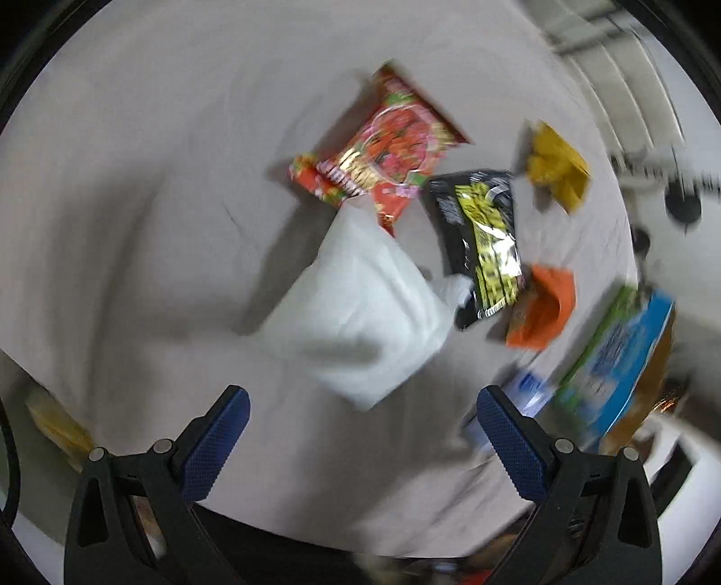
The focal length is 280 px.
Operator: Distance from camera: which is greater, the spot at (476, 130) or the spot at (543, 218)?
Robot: the spot at (543, 218)
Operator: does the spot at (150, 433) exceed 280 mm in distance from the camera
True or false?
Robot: false
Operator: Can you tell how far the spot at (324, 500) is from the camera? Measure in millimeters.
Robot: around 192 mm
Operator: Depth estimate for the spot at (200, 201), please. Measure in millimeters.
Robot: around 124 mm
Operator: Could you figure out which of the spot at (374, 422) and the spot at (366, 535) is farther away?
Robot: the spot at (366, 535)
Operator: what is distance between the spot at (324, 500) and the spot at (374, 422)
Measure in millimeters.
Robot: around 92 mm
